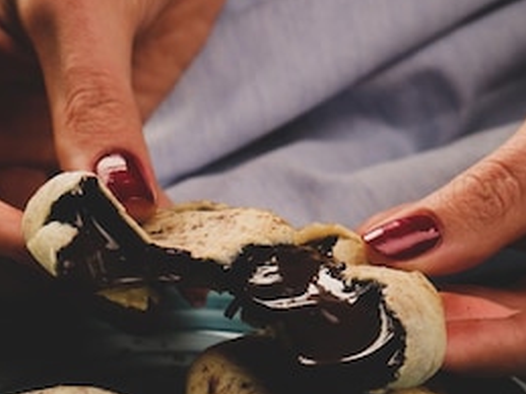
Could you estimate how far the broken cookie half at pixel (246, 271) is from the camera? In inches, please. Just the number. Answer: 19.4
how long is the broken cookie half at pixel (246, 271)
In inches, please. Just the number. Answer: 4.2
